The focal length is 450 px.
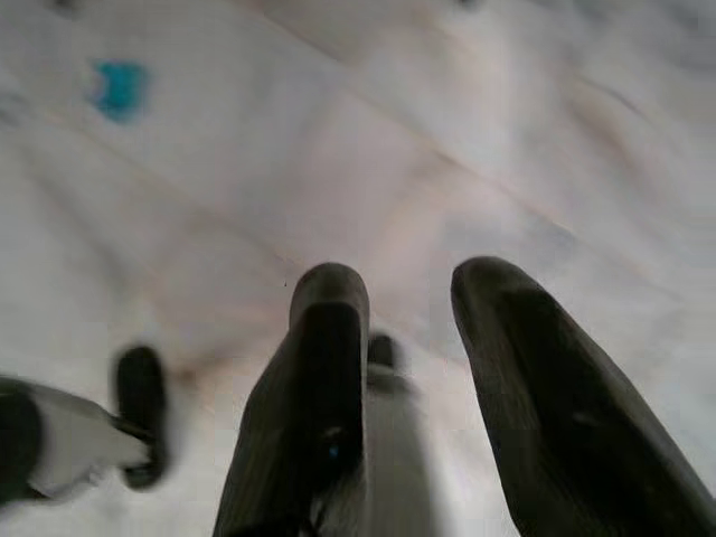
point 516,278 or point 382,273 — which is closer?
point 516,278

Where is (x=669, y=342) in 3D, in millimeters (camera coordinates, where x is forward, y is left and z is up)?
(608, -422, -106)

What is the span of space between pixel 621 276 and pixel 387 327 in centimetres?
32.8

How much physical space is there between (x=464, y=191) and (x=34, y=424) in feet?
1.754

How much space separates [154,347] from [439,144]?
48.7 cm

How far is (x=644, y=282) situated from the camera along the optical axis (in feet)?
2.015

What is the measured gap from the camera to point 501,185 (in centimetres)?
62.5

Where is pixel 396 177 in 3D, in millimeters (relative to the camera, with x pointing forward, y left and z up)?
(629, -53, 122)

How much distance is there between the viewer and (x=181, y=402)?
61.7cm

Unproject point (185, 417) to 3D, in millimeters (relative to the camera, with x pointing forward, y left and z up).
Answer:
(615, 238, -210)

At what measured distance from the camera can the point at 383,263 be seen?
625 millimetres

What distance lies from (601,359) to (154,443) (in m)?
0.644

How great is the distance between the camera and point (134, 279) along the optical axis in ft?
2.077

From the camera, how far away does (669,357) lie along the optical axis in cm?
60.7

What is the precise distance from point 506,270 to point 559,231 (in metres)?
0.585

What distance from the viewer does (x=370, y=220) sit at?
62.8 centimetres

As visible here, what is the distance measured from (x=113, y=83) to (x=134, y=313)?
1.120ft

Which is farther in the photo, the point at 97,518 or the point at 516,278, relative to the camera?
the point at 97,518

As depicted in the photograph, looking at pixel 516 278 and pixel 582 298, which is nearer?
pixel 516 278

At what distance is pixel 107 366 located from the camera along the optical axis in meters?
0.629

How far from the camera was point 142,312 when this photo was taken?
2.062 feet
